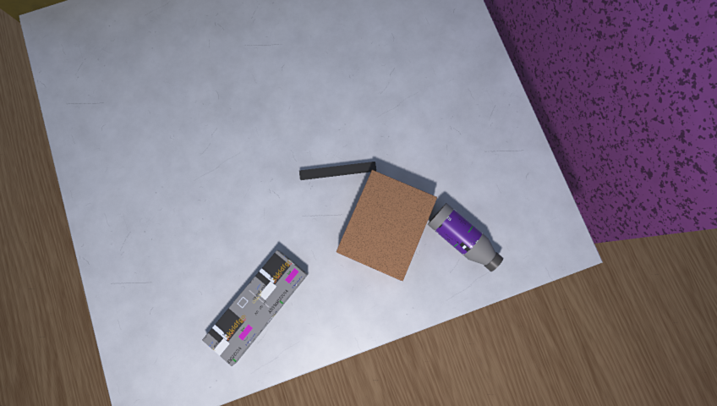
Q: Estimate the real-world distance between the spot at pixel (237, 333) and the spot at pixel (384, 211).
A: 11.7 inches
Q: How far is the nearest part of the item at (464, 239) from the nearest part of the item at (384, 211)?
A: 0.2 inches
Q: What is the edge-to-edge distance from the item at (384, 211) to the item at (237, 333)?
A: 2.3 inches
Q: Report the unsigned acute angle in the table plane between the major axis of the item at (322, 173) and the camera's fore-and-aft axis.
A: 85°
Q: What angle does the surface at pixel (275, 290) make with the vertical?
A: 90°
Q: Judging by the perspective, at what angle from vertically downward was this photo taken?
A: 10°
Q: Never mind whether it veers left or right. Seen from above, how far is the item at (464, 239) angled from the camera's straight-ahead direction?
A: 46°
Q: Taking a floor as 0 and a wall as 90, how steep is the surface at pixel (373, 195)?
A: 0°
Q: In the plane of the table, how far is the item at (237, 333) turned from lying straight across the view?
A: 51°
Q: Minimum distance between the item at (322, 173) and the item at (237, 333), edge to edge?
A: 4.9 inches
